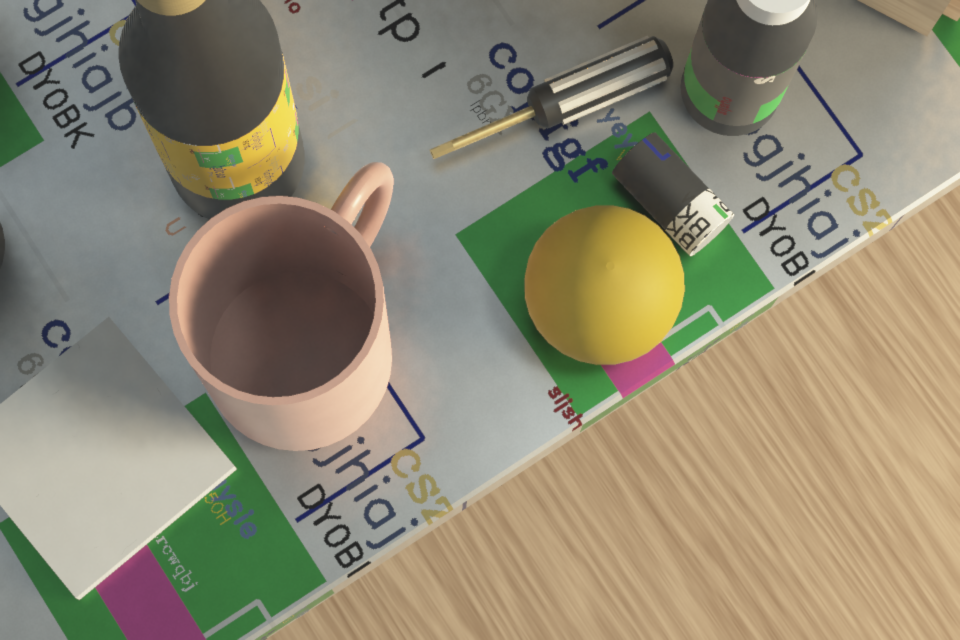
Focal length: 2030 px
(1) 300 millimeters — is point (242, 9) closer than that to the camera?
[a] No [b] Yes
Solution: [a] No
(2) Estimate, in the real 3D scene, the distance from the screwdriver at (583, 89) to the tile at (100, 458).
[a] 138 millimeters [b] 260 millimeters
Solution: [b] 260 millimeters
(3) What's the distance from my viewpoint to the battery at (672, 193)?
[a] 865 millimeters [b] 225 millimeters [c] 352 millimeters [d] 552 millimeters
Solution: [a] 865 millimeters
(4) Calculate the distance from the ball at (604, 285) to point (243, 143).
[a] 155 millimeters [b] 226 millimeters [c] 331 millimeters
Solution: [a] 155 millimeters
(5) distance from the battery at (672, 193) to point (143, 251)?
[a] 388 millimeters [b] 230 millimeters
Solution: [b] 230 millimeters
